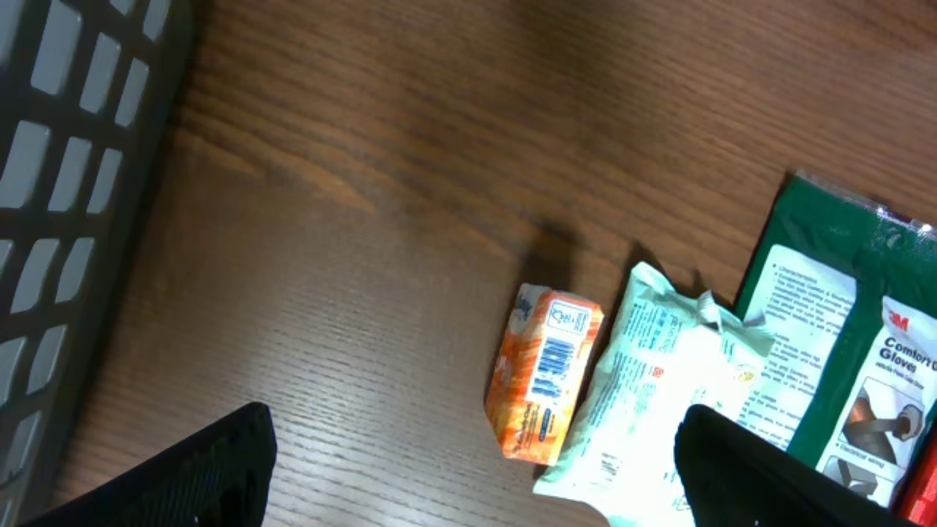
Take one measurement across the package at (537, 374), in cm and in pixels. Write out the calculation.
Real span ≈ 7.4 cm
Endpoints: (512, 457), (563, 294)
Span in pixels = √((563 - 512)² + (457 - 294)²) = 171 px
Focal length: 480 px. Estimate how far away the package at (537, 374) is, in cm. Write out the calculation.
Depth = focal length · real span / span in pixels = 480 · 7.4 / 171 = 20.8 cm
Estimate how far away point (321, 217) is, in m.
0.244
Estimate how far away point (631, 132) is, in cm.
26.0
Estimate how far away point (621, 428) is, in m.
0.236
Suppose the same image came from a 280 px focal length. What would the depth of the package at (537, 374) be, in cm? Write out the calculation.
Depth = focal length · real span / span in pixels = 280 · 7.4 / 171 = 12.1 cm
